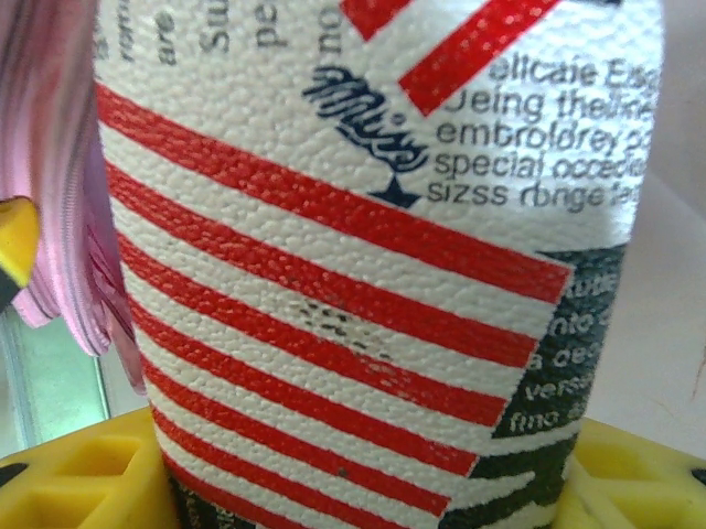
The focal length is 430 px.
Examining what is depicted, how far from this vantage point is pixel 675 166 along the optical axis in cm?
14.6

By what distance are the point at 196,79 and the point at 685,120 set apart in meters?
0.163

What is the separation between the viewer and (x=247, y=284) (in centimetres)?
5.4

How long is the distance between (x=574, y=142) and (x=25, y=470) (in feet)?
0.280

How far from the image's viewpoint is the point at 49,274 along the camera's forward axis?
232 millimetres

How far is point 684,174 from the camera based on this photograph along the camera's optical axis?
14.5 centimetres

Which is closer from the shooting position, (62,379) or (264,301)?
(264,301)

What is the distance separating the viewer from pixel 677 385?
15.2 cm

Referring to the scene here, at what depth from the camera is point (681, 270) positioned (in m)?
0.148

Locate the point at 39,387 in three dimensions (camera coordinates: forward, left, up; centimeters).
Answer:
(48.7, 35.3, -14.2)

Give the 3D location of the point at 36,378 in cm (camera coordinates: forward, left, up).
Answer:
(48.8, 35.7, -13.2)

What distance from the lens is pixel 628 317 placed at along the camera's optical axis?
160 mm

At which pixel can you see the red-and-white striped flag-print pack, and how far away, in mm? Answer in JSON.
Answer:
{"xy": [353, 274], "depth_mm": 51}

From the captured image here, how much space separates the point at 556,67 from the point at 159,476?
76 millimetres

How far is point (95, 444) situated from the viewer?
71mm

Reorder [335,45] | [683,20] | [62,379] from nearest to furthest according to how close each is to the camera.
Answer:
[335,45]
[683,20]
[62,379]

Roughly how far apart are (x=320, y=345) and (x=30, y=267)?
0.690ft

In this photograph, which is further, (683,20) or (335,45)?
(683,20)
